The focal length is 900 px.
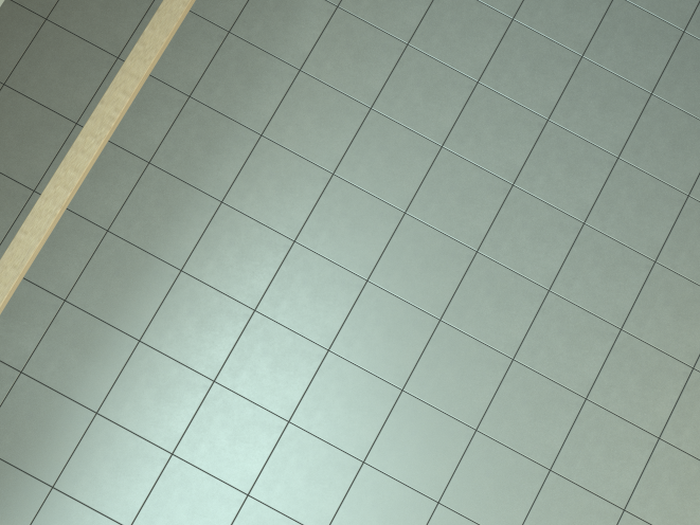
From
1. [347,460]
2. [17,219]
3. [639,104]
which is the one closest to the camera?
[347,460]

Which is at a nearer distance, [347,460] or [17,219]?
[347,460]

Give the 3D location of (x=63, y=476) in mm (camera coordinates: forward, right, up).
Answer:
(3203, -1057, -759)

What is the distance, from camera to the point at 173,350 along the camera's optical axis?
3.45 m

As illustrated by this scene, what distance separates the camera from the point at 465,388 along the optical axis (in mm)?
3519

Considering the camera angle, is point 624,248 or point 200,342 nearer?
point 200,342

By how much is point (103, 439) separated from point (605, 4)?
2741 millimetres

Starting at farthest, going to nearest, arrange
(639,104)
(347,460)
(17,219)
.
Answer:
1. (639,104)
2. (17,219)
3. (347,460)

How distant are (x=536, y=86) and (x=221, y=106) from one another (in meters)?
1.28

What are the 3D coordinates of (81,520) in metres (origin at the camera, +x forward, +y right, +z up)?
(3.14, -0.98, -0.91)

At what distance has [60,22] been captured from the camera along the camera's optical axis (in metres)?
3.95

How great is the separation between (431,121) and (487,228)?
496 mm

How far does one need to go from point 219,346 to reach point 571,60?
6.19 feet

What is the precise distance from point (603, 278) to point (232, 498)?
171cm

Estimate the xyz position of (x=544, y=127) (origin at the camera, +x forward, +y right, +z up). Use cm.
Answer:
(401, 78, 51)

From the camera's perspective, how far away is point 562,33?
4.19m

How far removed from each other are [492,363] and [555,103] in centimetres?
114

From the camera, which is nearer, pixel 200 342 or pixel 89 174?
pixel 200 342

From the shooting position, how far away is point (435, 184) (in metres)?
3.85

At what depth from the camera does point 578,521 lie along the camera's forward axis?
3358 millimetres

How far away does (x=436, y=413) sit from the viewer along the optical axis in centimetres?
347

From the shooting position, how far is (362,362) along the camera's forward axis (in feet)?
11.5

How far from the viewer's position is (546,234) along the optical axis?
12.5 ft
